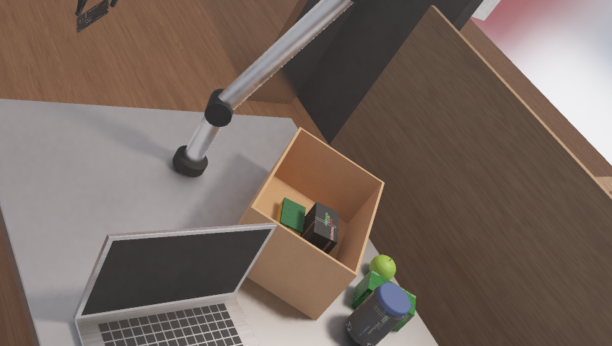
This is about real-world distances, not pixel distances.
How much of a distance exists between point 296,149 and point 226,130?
0.741 feet

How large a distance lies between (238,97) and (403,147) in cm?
72.5

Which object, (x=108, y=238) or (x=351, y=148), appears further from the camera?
(x=351, y=148)

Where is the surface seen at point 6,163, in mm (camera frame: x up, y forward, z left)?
(18, 1250, 599)

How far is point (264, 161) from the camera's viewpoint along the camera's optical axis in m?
1.703

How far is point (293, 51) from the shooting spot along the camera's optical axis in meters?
1.301

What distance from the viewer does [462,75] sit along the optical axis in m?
1.775

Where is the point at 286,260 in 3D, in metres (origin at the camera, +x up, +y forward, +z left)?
(-0.184, 1.315, 0.040)

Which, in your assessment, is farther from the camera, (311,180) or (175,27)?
(175,27)

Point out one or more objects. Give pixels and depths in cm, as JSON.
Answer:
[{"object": "sponge", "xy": [291, 215], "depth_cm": 154.4}, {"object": "card", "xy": [92, 15], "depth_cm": 130.2}]

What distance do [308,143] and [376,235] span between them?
1.814ft

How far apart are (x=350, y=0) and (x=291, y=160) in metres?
0.524

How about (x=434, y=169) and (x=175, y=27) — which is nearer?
(x=434, y=169)

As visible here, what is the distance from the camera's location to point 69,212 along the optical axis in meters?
1.246

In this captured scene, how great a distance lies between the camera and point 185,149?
1.509 metres

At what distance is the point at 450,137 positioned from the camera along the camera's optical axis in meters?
1.808

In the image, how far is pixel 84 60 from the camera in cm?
267.3

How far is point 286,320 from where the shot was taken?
133.8 centimetres
